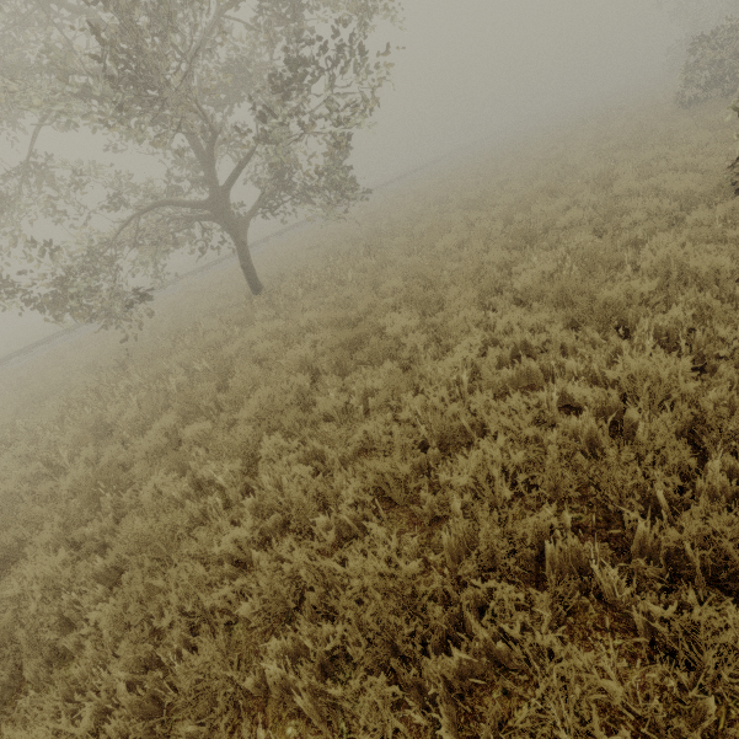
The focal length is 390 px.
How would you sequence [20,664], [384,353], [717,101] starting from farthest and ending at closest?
[717,101], [384,353], [20,664]

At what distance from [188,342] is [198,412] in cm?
438

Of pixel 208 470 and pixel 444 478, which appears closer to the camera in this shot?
pixel 444 478

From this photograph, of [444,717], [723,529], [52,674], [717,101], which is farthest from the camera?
[717,101]

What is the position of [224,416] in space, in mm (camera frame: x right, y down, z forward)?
(-2454, 779, 6612)

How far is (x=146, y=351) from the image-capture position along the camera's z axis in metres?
11.7

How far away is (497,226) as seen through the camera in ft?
34.8

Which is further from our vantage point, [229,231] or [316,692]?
[229,231]

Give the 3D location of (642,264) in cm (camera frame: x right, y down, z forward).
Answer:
(378, -146, 550)

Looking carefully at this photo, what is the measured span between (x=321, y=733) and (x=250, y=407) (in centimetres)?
389

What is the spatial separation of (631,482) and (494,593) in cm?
124

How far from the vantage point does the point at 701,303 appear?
4374 millimetres

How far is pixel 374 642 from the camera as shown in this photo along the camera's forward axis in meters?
2.82

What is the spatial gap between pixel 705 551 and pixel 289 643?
112 inches

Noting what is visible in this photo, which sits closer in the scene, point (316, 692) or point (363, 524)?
point (316, 692)

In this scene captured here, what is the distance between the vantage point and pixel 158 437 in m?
6.40

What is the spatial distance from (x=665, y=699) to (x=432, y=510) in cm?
191

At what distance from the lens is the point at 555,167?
1549 cm

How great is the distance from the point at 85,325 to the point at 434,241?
21221 millimetres

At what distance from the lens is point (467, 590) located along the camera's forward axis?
288cm

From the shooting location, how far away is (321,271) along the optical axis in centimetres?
1255

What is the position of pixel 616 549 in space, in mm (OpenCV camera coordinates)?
(1854, 1344, 3031)

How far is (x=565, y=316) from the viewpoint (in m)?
5.75
